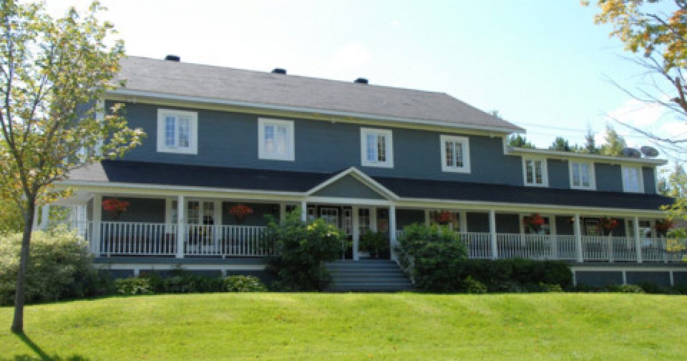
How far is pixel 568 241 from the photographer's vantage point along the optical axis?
25266mm

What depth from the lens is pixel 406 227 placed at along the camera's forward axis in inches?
836

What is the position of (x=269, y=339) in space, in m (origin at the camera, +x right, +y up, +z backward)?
(-1.34, -2.89, -12.04)

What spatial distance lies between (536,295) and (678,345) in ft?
13.6

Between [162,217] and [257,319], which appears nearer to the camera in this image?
[257,319]

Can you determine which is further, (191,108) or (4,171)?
(191,108)

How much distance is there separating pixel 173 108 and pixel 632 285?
1769cm

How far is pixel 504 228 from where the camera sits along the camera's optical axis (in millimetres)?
26000

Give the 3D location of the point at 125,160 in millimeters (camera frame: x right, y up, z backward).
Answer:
(-6681, 604, -20219)

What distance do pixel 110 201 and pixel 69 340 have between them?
808 cm

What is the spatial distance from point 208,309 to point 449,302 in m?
5.70

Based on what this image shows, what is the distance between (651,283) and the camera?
971 inches

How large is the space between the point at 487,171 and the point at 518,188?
1.56 metres

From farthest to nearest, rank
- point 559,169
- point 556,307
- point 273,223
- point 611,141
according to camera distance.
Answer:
point 611,141
point 559,169
point 273,223
point 556,307

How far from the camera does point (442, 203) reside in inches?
883

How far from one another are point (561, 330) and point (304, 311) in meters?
5.57

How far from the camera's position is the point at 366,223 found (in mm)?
23344

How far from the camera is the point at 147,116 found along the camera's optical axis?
820 inches

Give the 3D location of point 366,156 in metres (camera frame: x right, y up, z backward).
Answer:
(0.82, 0.89, -24.05)

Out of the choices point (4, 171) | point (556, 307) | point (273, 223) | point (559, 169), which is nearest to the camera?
point (4, 171)

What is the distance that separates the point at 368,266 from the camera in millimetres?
20797

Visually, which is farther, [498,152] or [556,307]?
[498,152]

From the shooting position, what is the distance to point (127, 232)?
2000 cm
